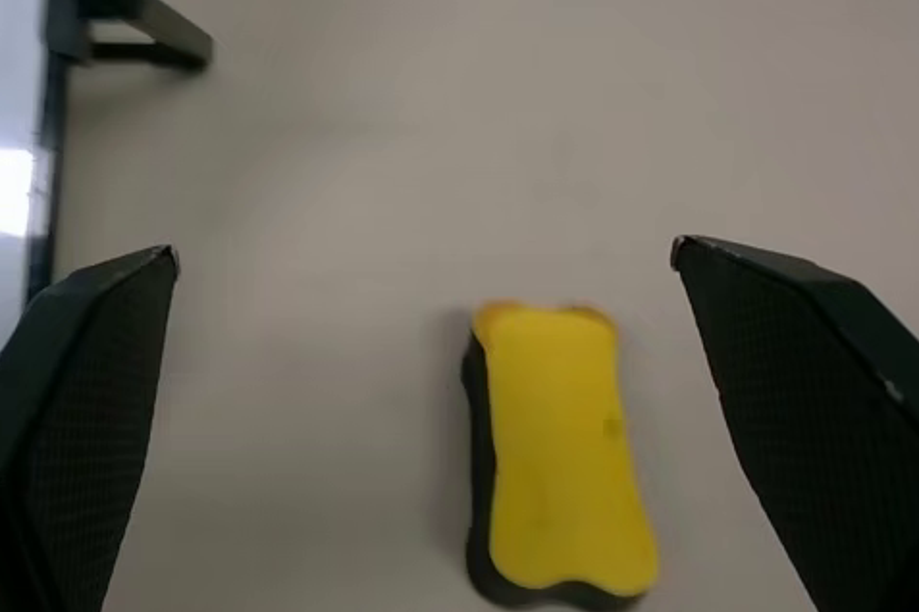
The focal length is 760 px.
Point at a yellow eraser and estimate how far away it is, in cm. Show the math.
Location: (563, 445)
Edges: (556, 309), (562, 603)
Size in the image = sqrt((562 - 556)^2 + (603 - 309)^2) = 294 px
True size: about 7.8 cm
Distance = focal length * true size / size in the image = 760 * 7.8 / 294 = 20.2 cm
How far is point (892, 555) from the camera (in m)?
0.06
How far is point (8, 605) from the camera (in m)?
0.06
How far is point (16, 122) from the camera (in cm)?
18.5
